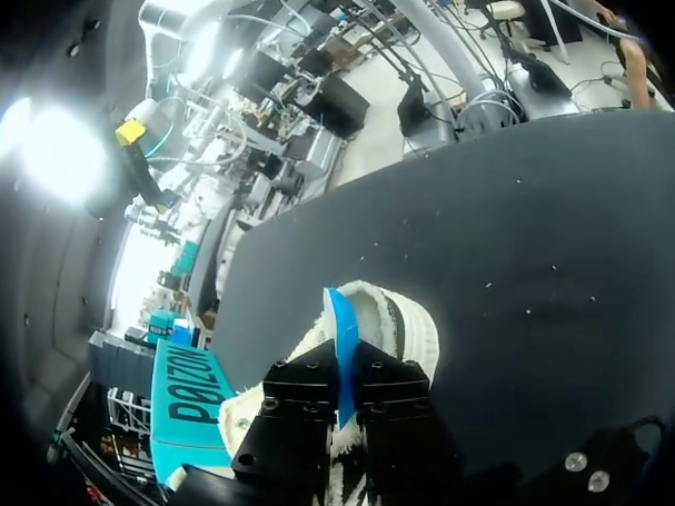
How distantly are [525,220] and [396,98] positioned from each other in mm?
2118

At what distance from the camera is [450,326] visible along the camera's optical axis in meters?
0.134

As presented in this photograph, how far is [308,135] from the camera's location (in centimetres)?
184.2

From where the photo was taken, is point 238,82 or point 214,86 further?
point 214,86

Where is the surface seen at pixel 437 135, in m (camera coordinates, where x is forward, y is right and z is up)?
(0.777, 0.385, 0.465)

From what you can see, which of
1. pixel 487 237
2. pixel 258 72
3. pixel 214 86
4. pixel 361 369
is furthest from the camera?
pixel 214 86

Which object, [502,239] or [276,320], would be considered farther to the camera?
[276,320]

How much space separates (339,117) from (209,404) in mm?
2120

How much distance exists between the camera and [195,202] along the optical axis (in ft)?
13.754

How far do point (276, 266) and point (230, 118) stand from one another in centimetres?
176.4

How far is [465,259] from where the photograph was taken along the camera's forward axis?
14.2cm

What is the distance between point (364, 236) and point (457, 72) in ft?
2.728

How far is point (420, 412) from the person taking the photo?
2.58 inches

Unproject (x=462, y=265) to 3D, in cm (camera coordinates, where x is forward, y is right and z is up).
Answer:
(14.3, 8.4, -0.8)

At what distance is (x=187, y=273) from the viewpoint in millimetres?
2354

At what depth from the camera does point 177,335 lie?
3.471 feet

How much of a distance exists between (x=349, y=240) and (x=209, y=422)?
0.306 m

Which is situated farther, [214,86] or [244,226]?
[214,86]

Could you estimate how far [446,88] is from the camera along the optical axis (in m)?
1.220

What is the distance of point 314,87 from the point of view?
170.8cm

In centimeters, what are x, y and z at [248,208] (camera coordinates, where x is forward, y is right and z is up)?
(309.8, -124.7, 62.6)

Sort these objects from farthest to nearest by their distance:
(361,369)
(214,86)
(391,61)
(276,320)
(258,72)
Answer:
1. (214,86)
2. (258,72)
3. (391,61)
4. (276,320)
5. (361,369)

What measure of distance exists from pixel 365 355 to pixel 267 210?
3050 mm
